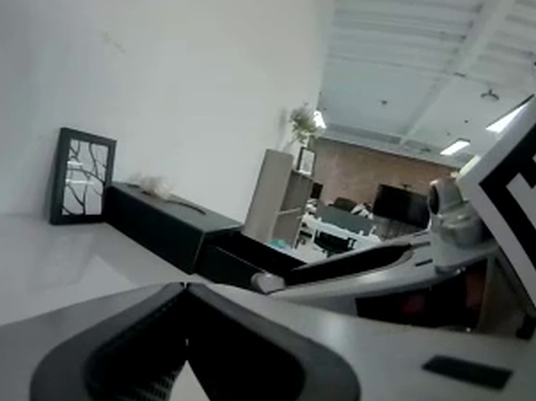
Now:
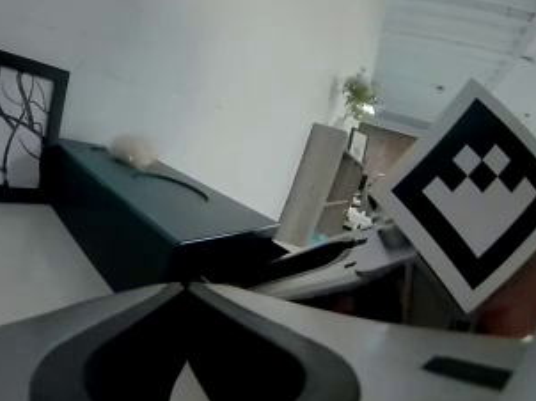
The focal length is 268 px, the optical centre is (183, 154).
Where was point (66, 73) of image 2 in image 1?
[115, 141]
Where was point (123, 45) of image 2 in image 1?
[143, 118]
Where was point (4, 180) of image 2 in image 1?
[83, 210]
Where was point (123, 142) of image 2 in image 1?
[148, 181]
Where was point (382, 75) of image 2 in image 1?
[328, 95]
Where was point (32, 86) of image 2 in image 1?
[97, 151]
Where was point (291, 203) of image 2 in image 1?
[252, 214]
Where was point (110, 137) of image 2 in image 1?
[140, 178]
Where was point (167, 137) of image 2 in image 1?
[167, 173]
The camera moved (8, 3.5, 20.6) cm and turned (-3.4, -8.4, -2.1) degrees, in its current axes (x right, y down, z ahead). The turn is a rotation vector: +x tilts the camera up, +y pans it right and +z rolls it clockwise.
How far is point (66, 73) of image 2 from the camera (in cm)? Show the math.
In image 1: (115, 141)
Lens distortion: too large to triangulate
Depth by eye: about 28.6 cm
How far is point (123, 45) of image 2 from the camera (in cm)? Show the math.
In image 1: (143, 118)
Lens distortion: too large to triangulate
Depth by eye: about 33.5 cm
